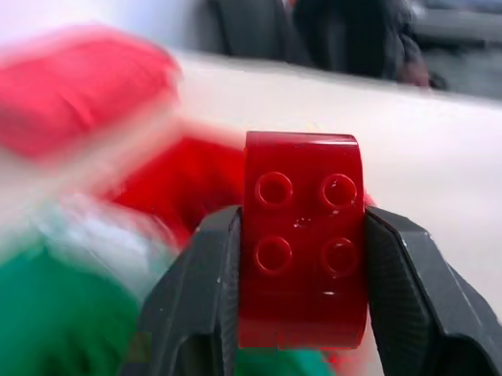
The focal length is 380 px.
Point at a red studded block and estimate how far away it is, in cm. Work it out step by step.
Position in the image: (303, 242)
Edges: (302, 346), (307, 133)
Size in pixels = √((307 - 302)² + (346 - 133)²) = 213 px
Physical size ≈ 5.5 cm
Distance = focal length · physical size / size in pixels = 380 · 5.5 / 213 = 9.8 cm
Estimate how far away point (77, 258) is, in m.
0.207
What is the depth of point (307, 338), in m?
0.093
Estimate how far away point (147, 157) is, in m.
0.282
